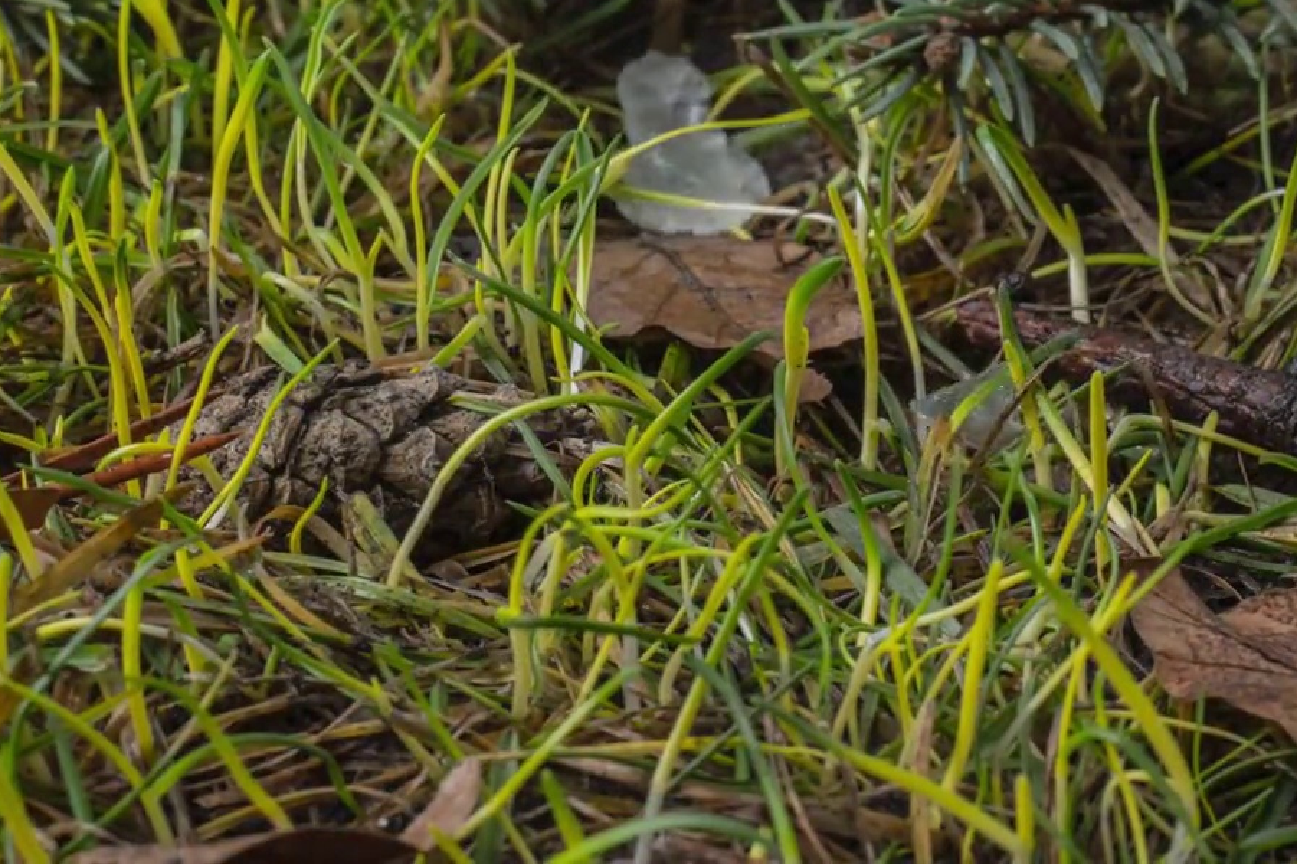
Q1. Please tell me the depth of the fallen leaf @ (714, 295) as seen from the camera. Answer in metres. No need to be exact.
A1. 0.40 metres

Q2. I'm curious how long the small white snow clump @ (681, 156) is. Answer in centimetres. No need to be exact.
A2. 4 centimetres

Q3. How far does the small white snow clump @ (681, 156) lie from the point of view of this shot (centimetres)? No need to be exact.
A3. 44 centimetres

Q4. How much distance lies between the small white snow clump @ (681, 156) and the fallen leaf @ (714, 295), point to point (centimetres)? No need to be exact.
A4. 4 centimetres

